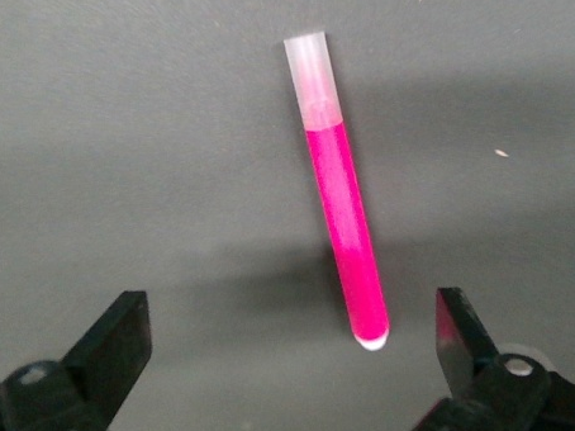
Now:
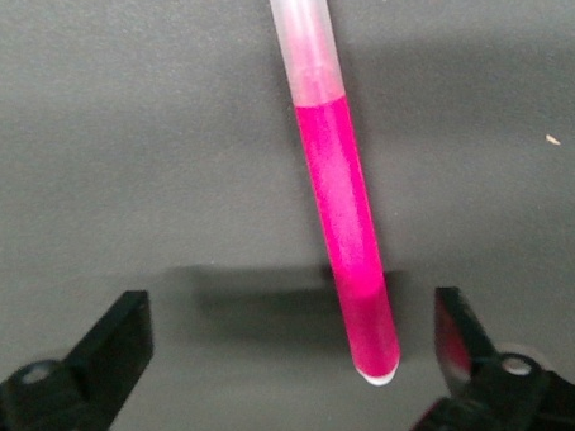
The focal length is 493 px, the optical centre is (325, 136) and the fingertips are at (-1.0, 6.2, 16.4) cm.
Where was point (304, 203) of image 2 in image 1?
[312, 204]
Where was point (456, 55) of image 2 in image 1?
[426, 90]
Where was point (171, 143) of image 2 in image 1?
[210, 160]
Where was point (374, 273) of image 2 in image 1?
[367, 258]
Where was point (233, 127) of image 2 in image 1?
[257, 147]
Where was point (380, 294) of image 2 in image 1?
[373, 275]
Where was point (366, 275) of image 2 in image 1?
[361, 260]
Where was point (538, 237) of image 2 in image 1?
[495, 229]
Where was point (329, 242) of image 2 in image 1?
[332, 233]
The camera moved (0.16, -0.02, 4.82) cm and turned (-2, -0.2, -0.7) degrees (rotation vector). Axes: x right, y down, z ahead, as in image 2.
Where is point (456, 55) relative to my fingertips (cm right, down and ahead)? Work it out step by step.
Same point in image 1: (426, 90)
Lens distortion: small
Corrected for the turn = (426, 90) rotated by (2, 0.2, 0.7) degrees = (429, 74)
Parallax in x = 429 - 456 = -27 px
Pixels from centre = 429 - 325 = 104 px
Depth = (focal length · move right - pixels from centre · move ahead) / parallax = (493 · 0.16 - 104 · 4.82) / (-27) = (78.88 - 501.28) / (-27) = -422.4 / (-27) = 15.6 cm
Right of the camera = (x - centre x) · depth / focal length = (456 - 325) · 15.6 / 493 = 4.1 cm
Down from the camera = (y - centre y) · depth / focal length = (55 - 136) · 15.6 / 493 = -2.6 cm
Offset = (right, down, depth) - fingertips = (4.1, -2.6, 15.6) - (-1.0, 6.2, 16.4) = (5.1, -8.8, -0.8) cm
Between the fingers? no
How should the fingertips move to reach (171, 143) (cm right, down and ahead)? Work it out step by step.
Same point in image 1: (210, 160)
Lens distortion: small
Corrected for the turn = (210, 160) rotated by (2, 0.2, 0.7) degrees = (212, 141)
Parallax in x = 212 - 171 = 41 px
Pixels from centre = 212 - 325 = -113 px
Depth = (focal length · move right - pixels from centre · move ahead) / parallax = (493 · 0.16 - (-113) · 4.82) / 41 = (78.88 - (-544.66)) / 41 = 623.54 / 41 = 15.2 cm
Right of the camera = (x - centre x) · depth / focal length = (171 - 325) · 15.2 / 493 = -4.7 cm
Down from the camera = (y - centre y) · depth / focal length = (143 - 136) · 15.2 / 493 = 0.2 cm
Offset = (right, down, depth) - fingertips = (-4.7, 0.2, 15.2) - (-1.0, 6.2, 16.4) = (-3.7, -6.0, -1.2) cm
Between the fingers? no
